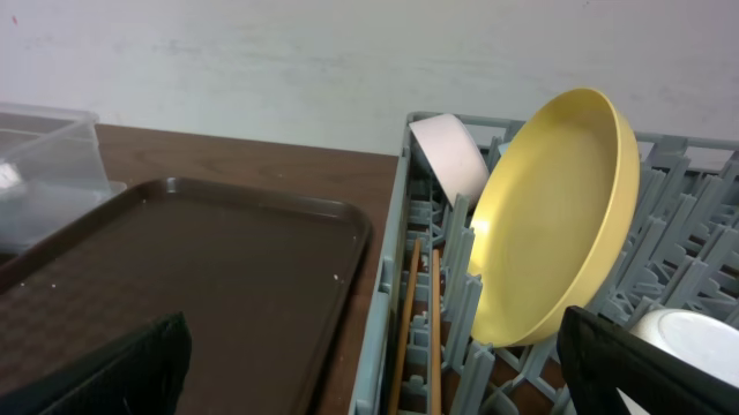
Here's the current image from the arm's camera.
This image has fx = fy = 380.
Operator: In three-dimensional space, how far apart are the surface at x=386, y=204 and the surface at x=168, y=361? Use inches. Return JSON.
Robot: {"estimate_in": 15.6}
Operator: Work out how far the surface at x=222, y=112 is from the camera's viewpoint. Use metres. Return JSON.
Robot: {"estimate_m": 0.622}
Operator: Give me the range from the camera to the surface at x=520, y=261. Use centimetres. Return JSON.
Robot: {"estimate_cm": 29.2}
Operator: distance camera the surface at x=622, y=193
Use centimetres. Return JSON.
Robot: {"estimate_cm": 17.6}
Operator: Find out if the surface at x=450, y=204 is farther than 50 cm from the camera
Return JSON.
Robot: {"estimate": false}
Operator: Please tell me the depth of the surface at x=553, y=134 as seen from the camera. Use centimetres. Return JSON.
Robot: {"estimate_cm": 29.0}
